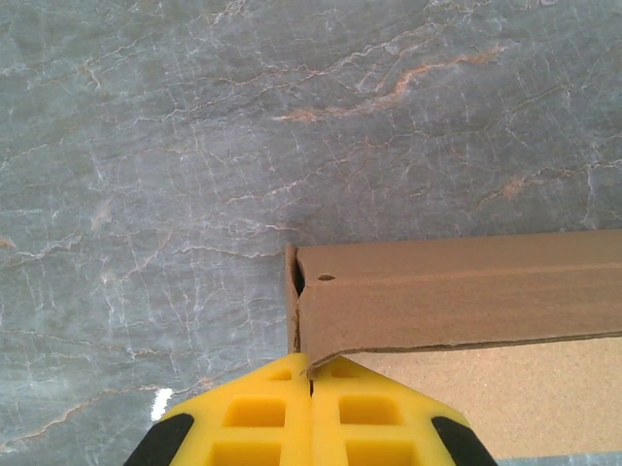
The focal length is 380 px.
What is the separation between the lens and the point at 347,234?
28.3 cm

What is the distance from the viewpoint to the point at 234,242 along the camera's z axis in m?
0.280

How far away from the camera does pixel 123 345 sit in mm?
278

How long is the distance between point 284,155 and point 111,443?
24.7cm

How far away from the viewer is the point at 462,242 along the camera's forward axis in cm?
26.6

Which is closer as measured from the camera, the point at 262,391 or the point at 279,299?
the point at 262,391

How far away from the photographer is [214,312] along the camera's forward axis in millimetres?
280

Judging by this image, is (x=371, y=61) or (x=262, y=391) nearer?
(x=262, y=391)

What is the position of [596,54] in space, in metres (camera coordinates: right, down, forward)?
(0.219, -0.136, 0.287)

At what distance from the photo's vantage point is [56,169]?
10.76 inches

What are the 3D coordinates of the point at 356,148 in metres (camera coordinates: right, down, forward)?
(0.037, -0.063, 0.281)

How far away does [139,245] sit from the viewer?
0.908 feet

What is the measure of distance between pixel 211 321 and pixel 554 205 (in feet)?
0.895

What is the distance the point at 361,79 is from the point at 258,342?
208 mm

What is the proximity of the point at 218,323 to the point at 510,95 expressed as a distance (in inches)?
10.90

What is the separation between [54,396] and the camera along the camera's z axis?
277mm

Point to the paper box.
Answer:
[457,301]
